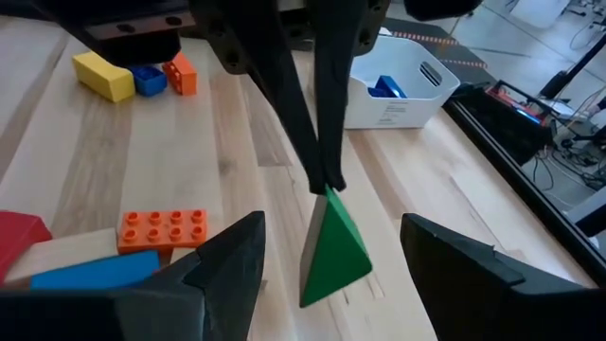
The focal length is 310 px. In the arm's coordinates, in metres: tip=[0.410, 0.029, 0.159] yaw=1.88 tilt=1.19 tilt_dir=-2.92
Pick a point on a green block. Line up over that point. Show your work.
Green block: at (333, 248)
Going straight down, the gripper lands at: (337, 224)
Gap right in the picture ≈ -0.002 m
Gap up in the picture ≈ -0.010 m
Picture right, in the arm's axes = (cos(yaw), sin(yaw)) = (cos(1.88), sin(1.88)) = (-0.304, 0.953)
Picture up, in the arm's axes = (-sin(yaw), cos(yaw)) = (-0.953, -0.304)
Move = gap right × picture right + gap up × picture up = -0.002 × (-0.304, 0.953) + (-0.010) × (-0.953, -0.304) = (0.010, 0.001) m
New position = tip + move = (0.410, 0.029) + (0.010, 0.001) = (0.420, 0.030) m
Distance to move = √(0.010² + 0.001²) = 0.010 m
Lined up to begin with (within 0.02 m)? 0.010 < 0.02, so yes
